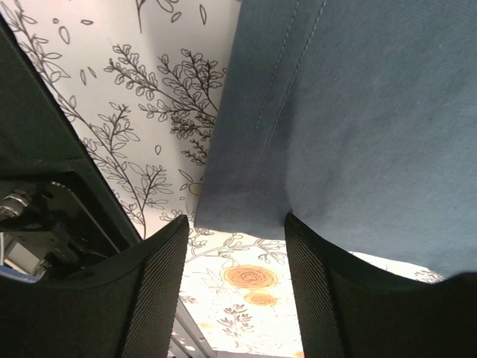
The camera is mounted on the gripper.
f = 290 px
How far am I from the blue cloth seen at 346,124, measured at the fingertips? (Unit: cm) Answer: about 7.2 centimetres
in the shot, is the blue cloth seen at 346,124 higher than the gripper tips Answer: yes
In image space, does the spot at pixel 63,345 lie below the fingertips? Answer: yes
